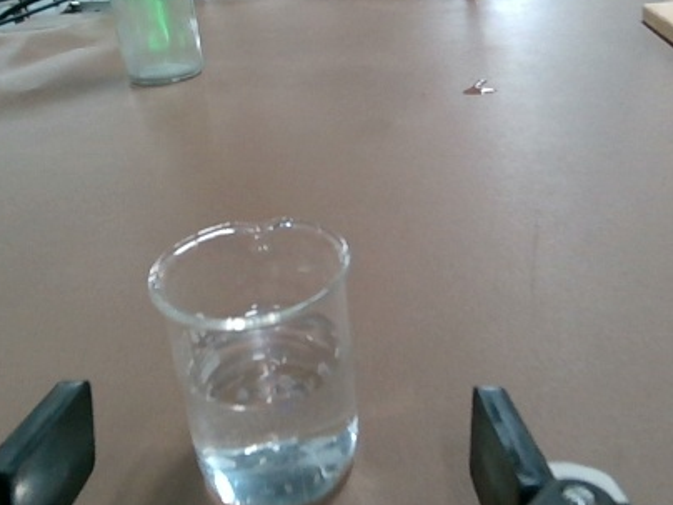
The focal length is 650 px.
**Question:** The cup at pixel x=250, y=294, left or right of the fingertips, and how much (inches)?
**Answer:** left by 0.5 inches

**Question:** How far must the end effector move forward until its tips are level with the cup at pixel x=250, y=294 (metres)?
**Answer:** about 0.024 metres

